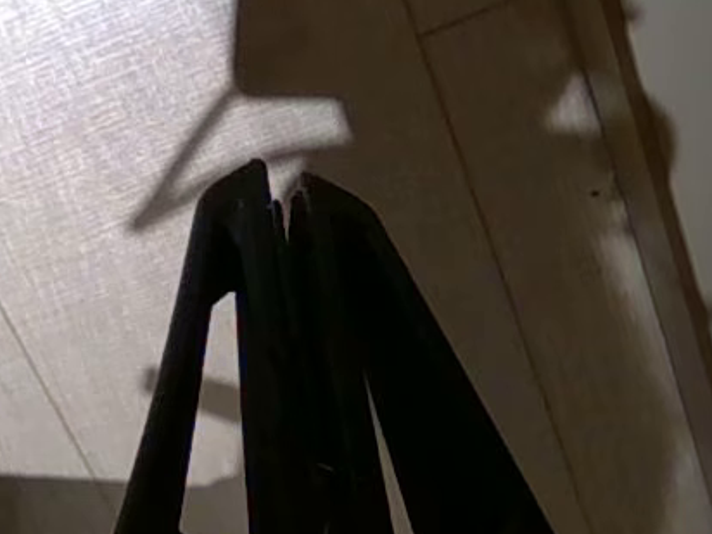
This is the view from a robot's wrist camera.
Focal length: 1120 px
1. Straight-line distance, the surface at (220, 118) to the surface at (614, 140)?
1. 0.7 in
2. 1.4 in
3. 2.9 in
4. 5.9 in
4
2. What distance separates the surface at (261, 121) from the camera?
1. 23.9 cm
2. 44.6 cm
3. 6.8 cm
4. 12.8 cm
2
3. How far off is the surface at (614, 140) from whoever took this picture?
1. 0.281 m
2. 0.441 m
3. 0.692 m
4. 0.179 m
2
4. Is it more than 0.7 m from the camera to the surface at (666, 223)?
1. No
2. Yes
1
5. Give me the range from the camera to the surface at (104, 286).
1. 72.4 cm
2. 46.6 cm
2
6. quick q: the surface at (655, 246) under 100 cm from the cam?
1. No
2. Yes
2
